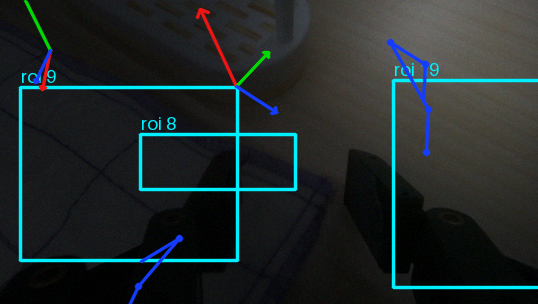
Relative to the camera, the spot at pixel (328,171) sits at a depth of 124 millimetres.
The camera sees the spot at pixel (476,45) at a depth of 146 millimetres.
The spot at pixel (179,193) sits 124 millimetres from the camera.
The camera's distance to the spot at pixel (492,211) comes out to 112 millimetres.
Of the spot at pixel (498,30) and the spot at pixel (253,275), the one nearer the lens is the spot at pixel (253,275).
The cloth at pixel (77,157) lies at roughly 134 millimetres from the camera.
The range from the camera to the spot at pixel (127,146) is 135 millimetres.
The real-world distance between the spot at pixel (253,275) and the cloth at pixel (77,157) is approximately 102 millimetres.
